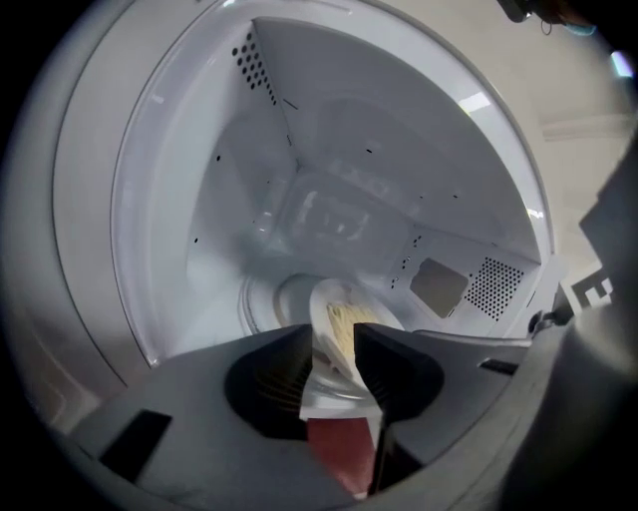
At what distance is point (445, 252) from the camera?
21.3cm

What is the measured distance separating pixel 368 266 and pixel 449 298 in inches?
7.04

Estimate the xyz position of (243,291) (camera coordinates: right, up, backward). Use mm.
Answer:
(-85, -42, -140)

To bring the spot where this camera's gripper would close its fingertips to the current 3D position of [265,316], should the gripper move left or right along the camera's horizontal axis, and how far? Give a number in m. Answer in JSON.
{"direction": "left", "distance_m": 0.063}

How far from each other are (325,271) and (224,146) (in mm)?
254

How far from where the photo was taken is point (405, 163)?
0.13 m

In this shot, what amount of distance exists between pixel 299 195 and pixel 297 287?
17.5 cm

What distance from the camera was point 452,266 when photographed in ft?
0.62

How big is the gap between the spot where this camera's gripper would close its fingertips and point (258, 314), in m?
0.07

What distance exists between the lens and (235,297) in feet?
0.42

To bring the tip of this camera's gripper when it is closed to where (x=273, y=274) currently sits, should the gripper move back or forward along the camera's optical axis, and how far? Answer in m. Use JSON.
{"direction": "forward", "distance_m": 0.088}

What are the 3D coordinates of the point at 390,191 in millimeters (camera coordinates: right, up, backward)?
(104, 98, -223)

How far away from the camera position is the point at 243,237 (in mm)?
190

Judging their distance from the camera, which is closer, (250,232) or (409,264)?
(250,232)

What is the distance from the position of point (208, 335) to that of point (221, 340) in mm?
10

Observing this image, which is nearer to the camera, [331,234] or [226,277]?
[226,277]

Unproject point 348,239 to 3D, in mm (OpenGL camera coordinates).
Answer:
(46, 26, -309)

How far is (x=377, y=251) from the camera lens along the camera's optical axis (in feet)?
1.05

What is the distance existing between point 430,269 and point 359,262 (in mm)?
144

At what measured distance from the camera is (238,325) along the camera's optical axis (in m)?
0.11

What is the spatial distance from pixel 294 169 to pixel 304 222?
0.10 m

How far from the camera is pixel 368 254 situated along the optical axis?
322 mm

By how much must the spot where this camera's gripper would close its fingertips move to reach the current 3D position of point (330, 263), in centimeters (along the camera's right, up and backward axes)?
(0.1, 2.6, -21.0)

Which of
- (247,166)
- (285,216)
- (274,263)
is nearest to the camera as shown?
(247,166)

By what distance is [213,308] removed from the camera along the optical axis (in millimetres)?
105

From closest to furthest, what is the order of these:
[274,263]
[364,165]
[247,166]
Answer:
[247,166] → [364,165] → [274,263]
